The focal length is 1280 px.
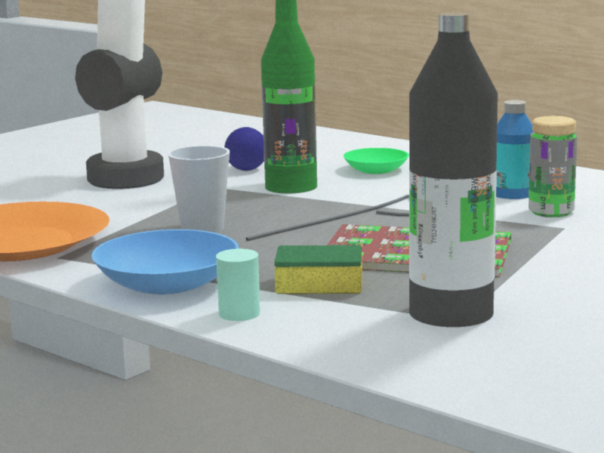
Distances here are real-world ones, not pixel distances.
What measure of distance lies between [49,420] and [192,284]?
6.169 ft

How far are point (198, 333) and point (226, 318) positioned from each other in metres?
0.045

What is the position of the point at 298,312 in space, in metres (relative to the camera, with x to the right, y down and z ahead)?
(-0.004, 0.091, 1.354)

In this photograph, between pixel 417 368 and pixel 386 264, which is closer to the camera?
pixel 417 368

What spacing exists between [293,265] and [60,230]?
397 mm

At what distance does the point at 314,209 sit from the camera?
68.31 inches

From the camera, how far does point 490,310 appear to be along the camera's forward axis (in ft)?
4.325

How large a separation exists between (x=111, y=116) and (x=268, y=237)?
0.379 metres

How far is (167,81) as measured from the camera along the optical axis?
5394 mm

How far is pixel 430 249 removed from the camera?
1286mm

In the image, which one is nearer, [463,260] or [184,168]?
[463,260]

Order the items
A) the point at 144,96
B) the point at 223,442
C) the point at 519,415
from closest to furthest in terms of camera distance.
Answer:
the point at 519,415
the point at 144,96
the point at 223,442

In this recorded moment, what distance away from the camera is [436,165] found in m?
1.258

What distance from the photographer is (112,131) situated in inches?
73.43

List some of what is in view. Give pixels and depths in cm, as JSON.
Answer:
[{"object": "bottle", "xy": [513, 152], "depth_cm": 174.2}, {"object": "bowl", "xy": [376, 159], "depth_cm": 196.7}]

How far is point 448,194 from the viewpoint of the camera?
126.2 centimetres

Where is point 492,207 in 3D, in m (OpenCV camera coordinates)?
(0.192, -0.019, 1.287)

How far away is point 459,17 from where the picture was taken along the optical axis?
1.241 metres
